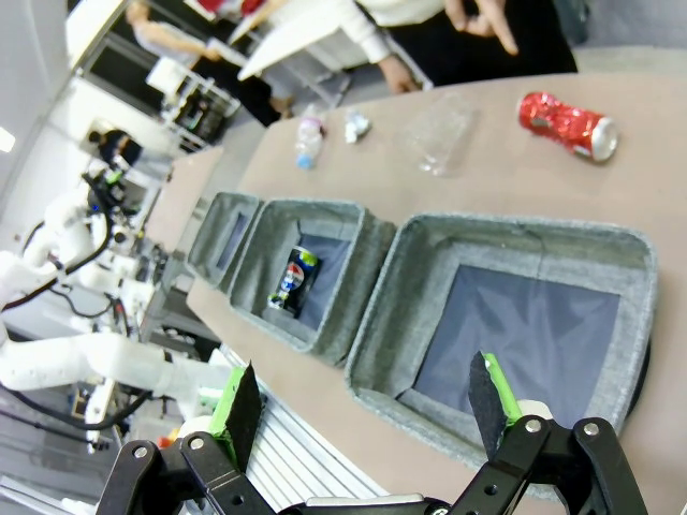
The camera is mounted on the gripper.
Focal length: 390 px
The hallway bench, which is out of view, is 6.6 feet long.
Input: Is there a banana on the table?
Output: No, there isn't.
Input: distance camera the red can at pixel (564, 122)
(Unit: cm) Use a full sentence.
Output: The distance between the lens and the red can at pixel (564, 122) is 38 centimetres.
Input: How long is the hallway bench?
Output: 6.6 feet
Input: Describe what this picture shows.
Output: A gripper with green-edged fingers reaches over a table holding grey fabric bins and some cans and plastic litter, with people and white robot arms in the background.
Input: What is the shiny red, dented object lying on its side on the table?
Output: It is a crushed drink can.
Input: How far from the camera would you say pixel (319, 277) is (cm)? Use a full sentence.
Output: Seen from the camera, pixel (319, 277) lies at a depth of 67 centimetres.
